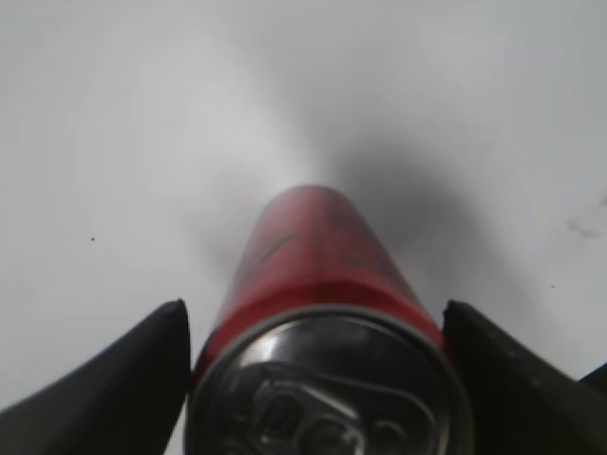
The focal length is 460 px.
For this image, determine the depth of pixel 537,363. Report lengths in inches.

Close to 3.5 in.

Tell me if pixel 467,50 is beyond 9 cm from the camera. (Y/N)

Y

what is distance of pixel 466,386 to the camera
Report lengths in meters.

About 0.102 m from the camera.

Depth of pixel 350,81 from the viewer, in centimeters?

I'd say 20.4 cm.

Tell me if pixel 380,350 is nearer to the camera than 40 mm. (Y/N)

N

